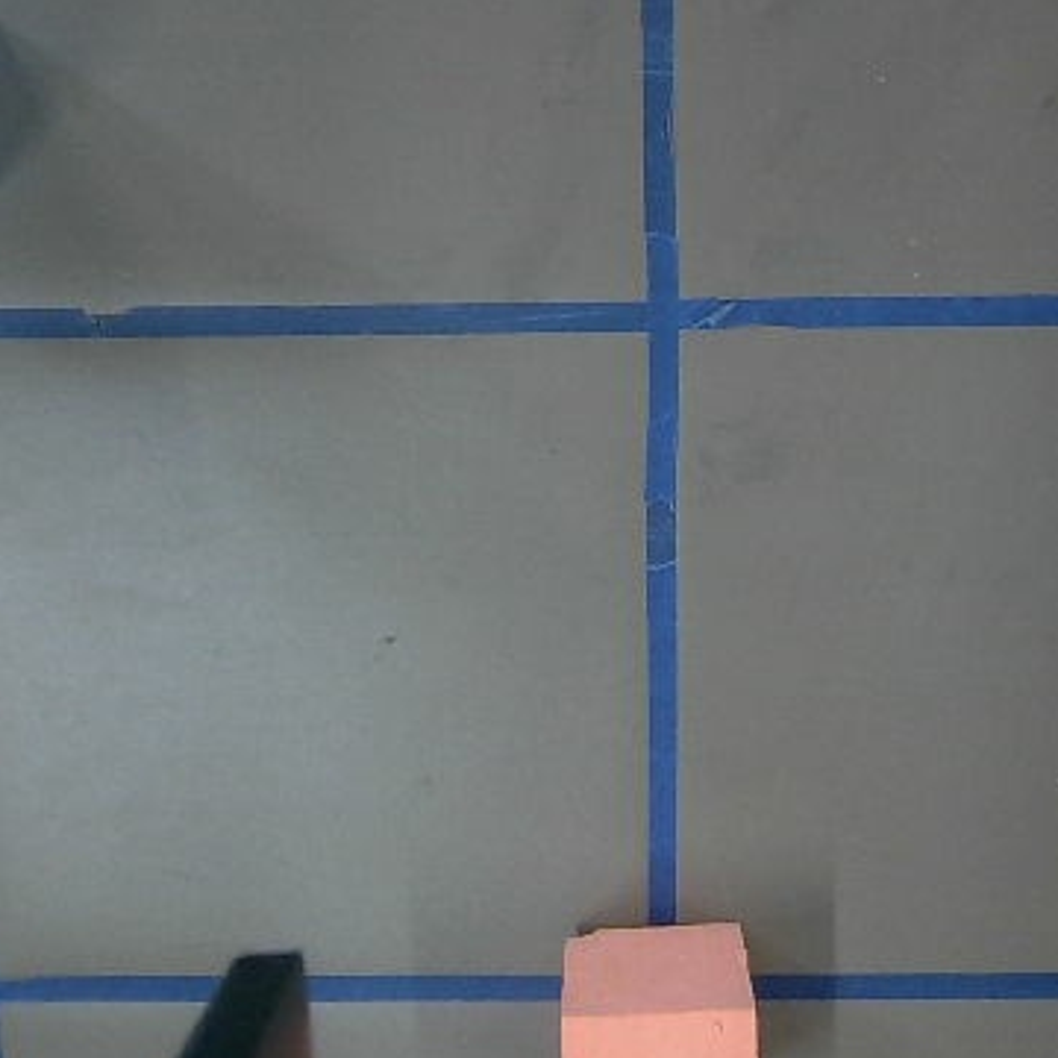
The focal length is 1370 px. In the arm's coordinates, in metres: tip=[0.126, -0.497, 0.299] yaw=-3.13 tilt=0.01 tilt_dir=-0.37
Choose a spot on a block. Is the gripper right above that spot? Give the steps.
Block: pixel (656, 1000)
Going straight down, the gripper lands at: (665, 561)
Error right in the picture ≈ -0.006 m
Error up in the picture ≈ -0.134 m
Picture right, in the arm's axes = (cos(yaw), sin(yaw)) = (cos(-3.13), sin(-3.13)) = (-1.000, -0.012)
Picture up, in the arm's axes = (-sin(yaw), cos(yaw)) = (0.012, -1.000)
Move = error right · picture right + error up · picture up = -0.006 · (-1.000, -0.012) + (-0.134) · (0.012, -1.000) = (0.004, 0.134) m
Goal = tip + move = (0.126, -0.497) + (0.004, 0.134) = (0.130, -0.363) m
Length of the move = √(0.004² + 0.134²) = 0.134 m
Lined up (within 0.02 m)? 0.134 ≥ 0.02, so no
